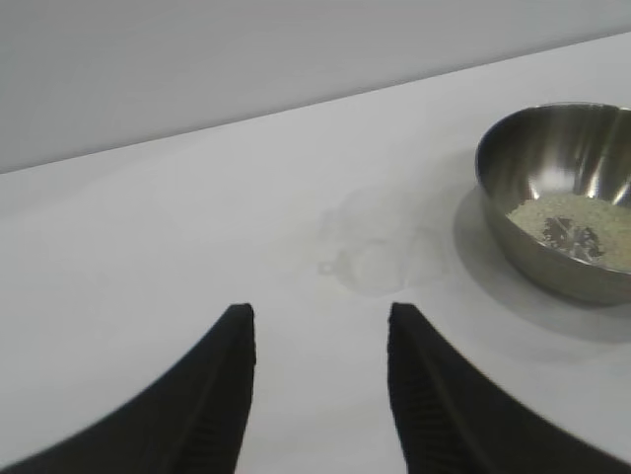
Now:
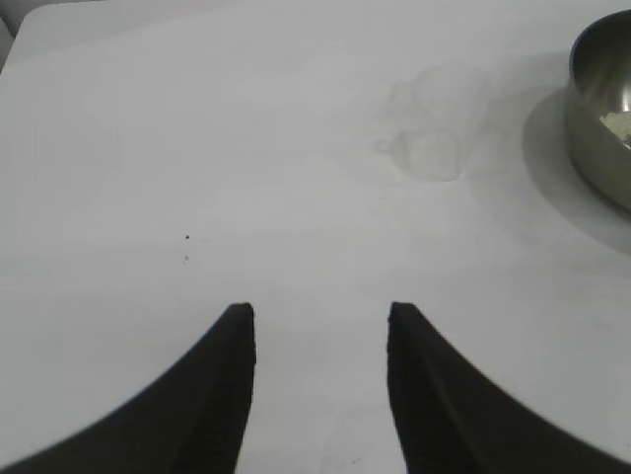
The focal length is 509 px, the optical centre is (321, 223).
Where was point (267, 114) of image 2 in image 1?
[210, 256]
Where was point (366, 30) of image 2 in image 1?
[292, 158]
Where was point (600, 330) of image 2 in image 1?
[565, 420]
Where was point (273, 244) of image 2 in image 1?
hidden
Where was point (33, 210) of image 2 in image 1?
out of view
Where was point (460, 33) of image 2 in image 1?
[378, 147]
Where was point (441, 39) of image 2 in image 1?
[361, 155]
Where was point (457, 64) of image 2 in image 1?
[381, 177]
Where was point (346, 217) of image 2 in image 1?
[302, 349]
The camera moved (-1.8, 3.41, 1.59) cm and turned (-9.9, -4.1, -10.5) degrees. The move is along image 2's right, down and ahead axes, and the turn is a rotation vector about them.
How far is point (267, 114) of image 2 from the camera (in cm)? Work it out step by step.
In image 1: (210, 256)
Lens distortion: small
With the camera's turn undone = (210, 256) rotated by (9.9, 4.1, 10.5) degrees = (251, 151)
Shift in y = 151 − 114 = 37 px
Pixels from centre = 151 − 223 = -72 px
Depth = (focal length × move down − pixels from centre × move ahead) / shift = (509 × 3.41 − (-72) × 1.59) / 37 = (1735.69 − (-114.48)) / 37 = 1850.17 / 37 = 50.0 cm
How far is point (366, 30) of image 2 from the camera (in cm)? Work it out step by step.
In image 1: (292, 158)
Lens distortion: small
With the camera's turn undone = (292, 158) rotated by (9.9, 4.1, 10.5) degrees = (349, 65)
Shift in y = 65 − 30 = 35 px
Pixels from centre = 65 − 223 = -158 px
Depth = (focal length × move down − pixels from centre × move ahead) / shift = (509 × 3.41 − (-158) × 1.59) / 35 = (1735.69 − (-251.22)) / 35 = 1986.91 / 35 = 56.8 cm
